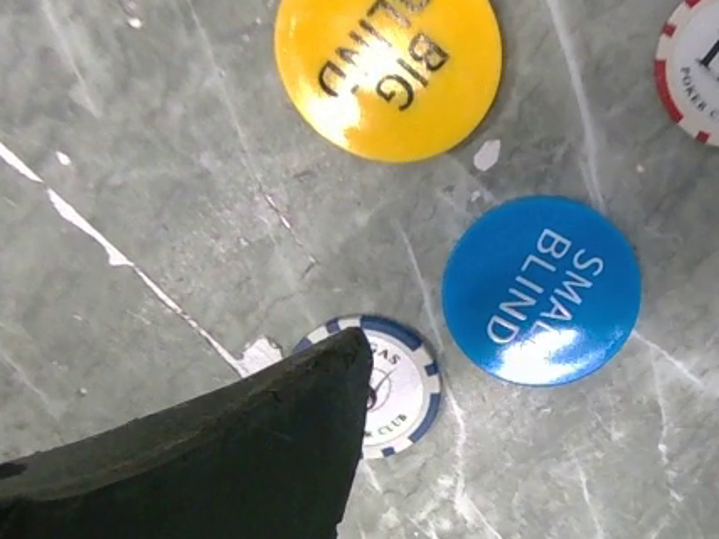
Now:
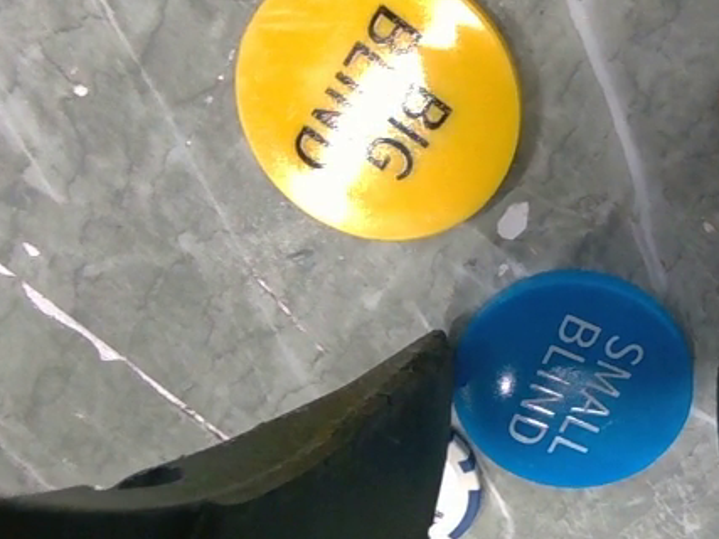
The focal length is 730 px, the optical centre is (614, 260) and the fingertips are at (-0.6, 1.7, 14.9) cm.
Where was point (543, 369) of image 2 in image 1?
[520, 276]
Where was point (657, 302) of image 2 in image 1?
[612, 224]
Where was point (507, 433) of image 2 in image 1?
[485, 333]
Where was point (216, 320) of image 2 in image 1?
[222, 231]
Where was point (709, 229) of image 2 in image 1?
[641, 170]
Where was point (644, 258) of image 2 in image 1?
[589, 192]
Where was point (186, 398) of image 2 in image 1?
[183, 303]
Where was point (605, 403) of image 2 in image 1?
[569, 309]
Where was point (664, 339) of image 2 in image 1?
[620, 254]
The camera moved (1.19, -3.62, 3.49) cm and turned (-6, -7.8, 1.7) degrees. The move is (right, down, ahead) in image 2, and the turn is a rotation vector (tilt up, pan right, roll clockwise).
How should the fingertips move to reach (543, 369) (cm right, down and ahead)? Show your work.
Match in image 1: (520, 276)
Lens distortion: small
With the camera's turn undone = (520, 276) rotated by (6, 7.8, -1.7) degrees = (619, 201)
Parallax in y = 201 − 369 = -168 px
Pixels from centre = 201 − 260 = -59 px
Depth = (focal length × move down − pixels from centre × move ahead) ÷ parallax = (730 × (-3.62) − (-59) × 3.49) ÷ (-168) = (-2642.6 − (-205.91)) ÷ (-168) = -2436.69 ÷ (-168) = 14.5 cm
Right of the camera = (x − centre x) × depth ÷ focal length = (543 − 614) × 14.5 ÷ 730 = -1.4 cm
Down from the camera = (y − centre y) × depth ÷ focal length = (369 − 260) × 14.5 ÷ 730 = 2.2 cm
From the fingertips = (right, down, depth) − fingertips = (-1.4, 2.2, 14.5) − (-0.6, 1.7, 14.9) = (-0.8, 0.5, -0.4) cm
Would the fingertips close on that exact spot? yes
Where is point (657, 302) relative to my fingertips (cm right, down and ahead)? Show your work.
Match in image 1: (612, 224)
Lens distortion: small
With the camera's turn undone = (612, 224) rotated by (6, 7.8, -1.7) degrees = (710, 144)
Parallax in y = 144 − 302 = -158 px
Pixels from centre = 144 − 260 = -116 px
Depth = (focal length × move down − pixels from centre × move ahead) ÷ parallax = (730 × (-3.62) − (-116) × 3.49) ÷ (-158) = (-2642.6 − (-404.84)) ÷ (-158) = -2237.76 ÷ (-158) = 14.2 cm
Right of the camera = (x − centre x) × depth ÷ focal length = (657 − 614) × 14.2 ÷ 730 = 0.8 cm
Down from the camera = (y − centre y) × depth ÷ focal length = (302 − 260) × 14.2 ÷ 730 = 0.8 cm
From the fingertips = (right, down, depth) − fingertips = (0.8, 0.8, 14.2) − (-0.6, 1.7, 14.9) = (1.4, -0.9, -0.7) cm
Would the fingertips close on that exact spot? maybe
